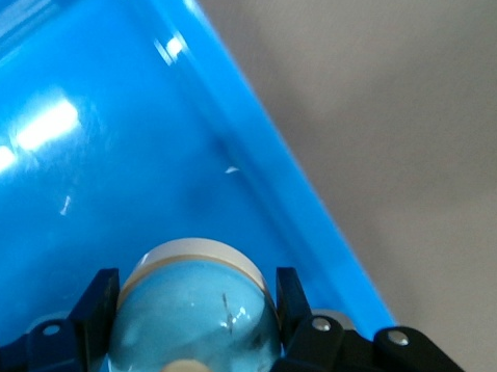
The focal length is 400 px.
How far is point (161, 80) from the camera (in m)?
0.186
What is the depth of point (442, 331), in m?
0.219
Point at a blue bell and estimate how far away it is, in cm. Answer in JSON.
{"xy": [194, 318], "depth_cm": 12.7}
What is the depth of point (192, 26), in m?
0.154
